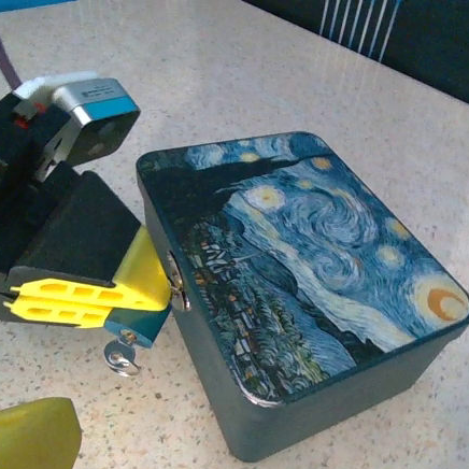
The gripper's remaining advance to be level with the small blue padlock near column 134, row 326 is 0.094 metres.
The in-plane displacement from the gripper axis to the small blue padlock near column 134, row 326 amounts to 0.069 metres to the left and 0.041 metres down.
